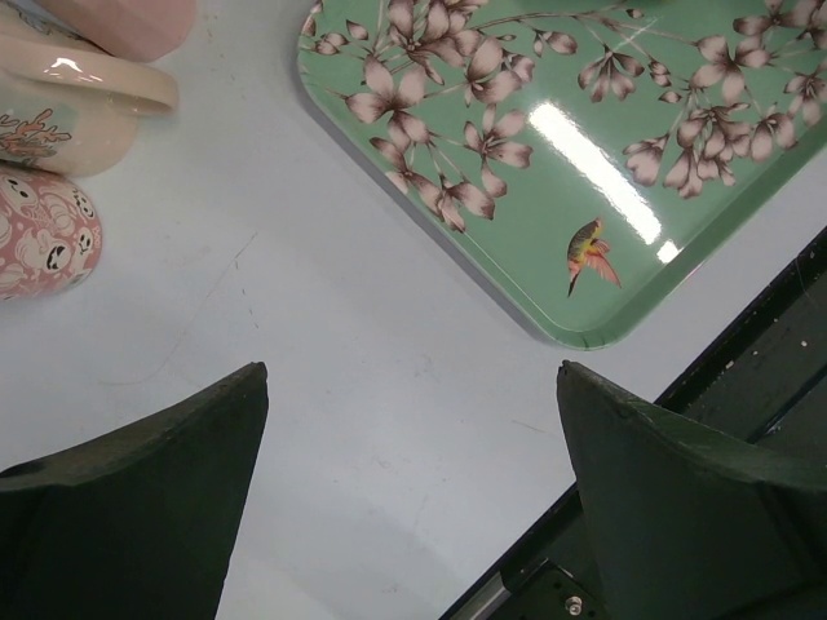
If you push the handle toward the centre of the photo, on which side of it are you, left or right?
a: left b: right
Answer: a
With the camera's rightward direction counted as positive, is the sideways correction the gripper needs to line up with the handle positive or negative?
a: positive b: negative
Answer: b
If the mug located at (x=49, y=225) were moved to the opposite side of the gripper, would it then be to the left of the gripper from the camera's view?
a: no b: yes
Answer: a
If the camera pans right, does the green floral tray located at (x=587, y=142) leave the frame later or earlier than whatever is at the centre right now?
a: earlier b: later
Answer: b
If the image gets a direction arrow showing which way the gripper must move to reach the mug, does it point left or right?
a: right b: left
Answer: b
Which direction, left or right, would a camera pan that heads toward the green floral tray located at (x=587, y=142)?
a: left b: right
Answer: b
